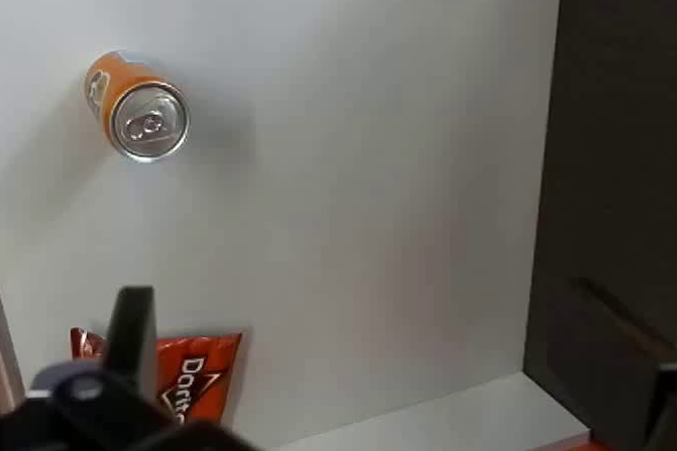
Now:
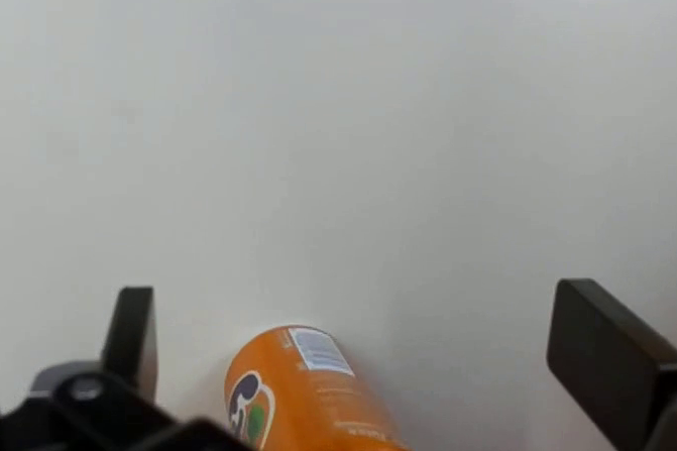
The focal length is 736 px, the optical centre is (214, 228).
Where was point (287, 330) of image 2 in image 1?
[119, 53]
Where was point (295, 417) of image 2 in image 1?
[119, 77]
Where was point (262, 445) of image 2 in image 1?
[105, 93]
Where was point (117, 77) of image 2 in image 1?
out of view
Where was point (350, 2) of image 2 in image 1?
out of view
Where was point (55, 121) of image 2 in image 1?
out of view
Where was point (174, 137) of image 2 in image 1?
out of view
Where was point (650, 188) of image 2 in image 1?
out of view
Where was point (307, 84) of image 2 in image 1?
out of view
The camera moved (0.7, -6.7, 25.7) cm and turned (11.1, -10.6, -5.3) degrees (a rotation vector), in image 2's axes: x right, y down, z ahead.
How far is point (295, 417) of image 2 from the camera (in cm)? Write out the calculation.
In image 1: (119, 77)
Lens distortion: small
Corrected for the turn = (119, 77) rotated by (-11.1, 10.6, 5.3) degrees = (264, 221)
Shift in y = 221 - 417 = -196 px
Pixels from centre = 221 - 228 = -7 px
Depth = (focal length * move down - pixels from centre * move ahead) / shift = (736 * (-6.7) - (-7) * 25.7) / (-196) = (-4931.2 - (-179.9)) / (-196) = -4751.3 / (-196) = 24.2 cm
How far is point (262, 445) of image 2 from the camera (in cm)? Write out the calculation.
In image 1: (105, 93)
Lens distortion: small
Corrected for the turn = (105, 93) rotated by (-11.1, 10.6, 5.3) degrees = (249, 235)
Shift in y = 235 - 445 = -210 px
Pixels from centre = 235 - 228 = 7 px
Depth = (focal length * move down - pixels from centre * move ahead) / shift = (736 * (-6.7) - 7 * 25.7) / (-210) = (-4931.2 - 179.9) / (-210) = -5111.1 / (-210) = 24.3 cm
